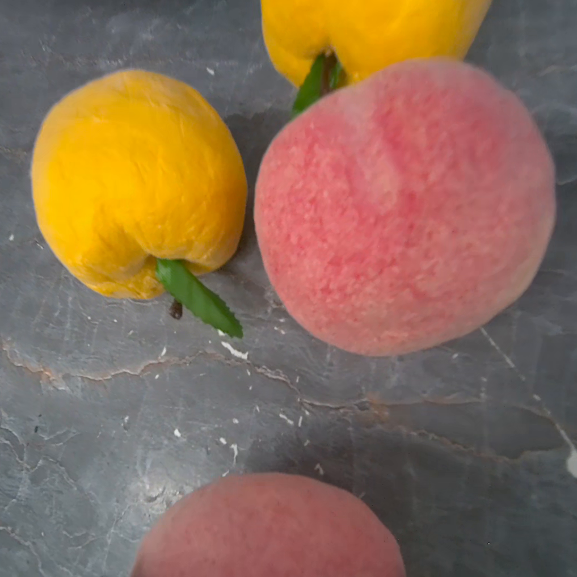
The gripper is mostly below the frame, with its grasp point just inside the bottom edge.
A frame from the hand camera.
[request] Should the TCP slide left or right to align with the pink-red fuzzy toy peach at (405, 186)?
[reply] right
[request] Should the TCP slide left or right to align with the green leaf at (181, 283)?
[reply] left
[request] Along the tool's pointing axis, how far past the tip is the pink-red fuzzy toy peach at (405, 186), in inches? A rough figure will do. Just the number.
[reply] 1
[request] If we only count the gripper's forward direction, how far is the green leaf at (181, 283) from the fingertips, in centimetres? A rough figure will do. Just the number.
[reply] 7
